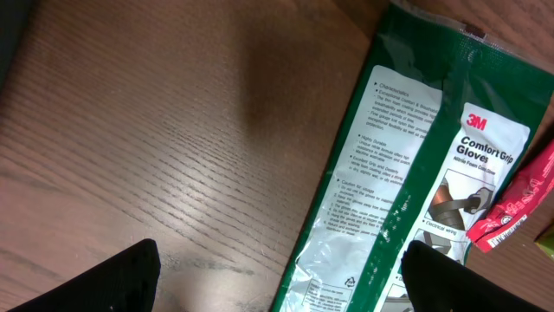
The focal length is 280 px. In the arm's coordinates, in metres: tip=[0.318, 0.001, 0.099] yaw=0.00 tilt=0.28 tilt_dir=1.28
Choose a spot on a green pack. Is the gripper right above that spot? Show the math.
Green pack: at (451, 98)
Where the gripper would land: (265, 174)
Error right in the image: about 0.124 m
Error up in the image: about 0.055 m
Image right, in the arm's axes = (cos(yaw), sin(yaw)) = (cos(0.00), sin(0.00)) = (1.000, 0.000)
Image up, in the arm's axes = (-sin(yaw), cos(yaw)) = (0.000, 1.000)
Move = error right * image right + error up * image up = 0.124 * (1.000, 0.000) + 0.055 * (0.000, 1.000) = (0.124, 0.055) m
Target = tip + move = (0.318, 0.001) + (0.124, 0.055) = (0.442, 0.056) m
Length of the move = sqrt(0.124^2 + 0.055^2) = 0.136 m
Lined up (within 0.02 m)? 0.136 >= 0.02, so no
